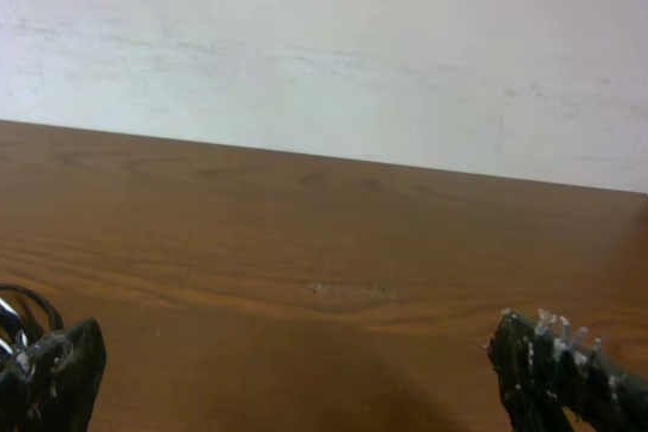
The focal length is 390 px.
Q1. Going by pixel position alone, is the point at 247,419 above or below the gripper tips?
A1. In the photo, the point at 247,419 is below the gripper tips.

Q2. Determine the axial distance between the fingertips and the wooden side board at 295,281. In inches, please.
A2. 9.1 inches from the fingertips.

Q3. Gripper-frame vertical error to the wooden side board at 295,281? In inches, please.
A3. It's 5.4 inches down.

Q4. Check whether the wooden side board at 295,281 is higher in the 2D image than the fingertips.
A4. Yes.

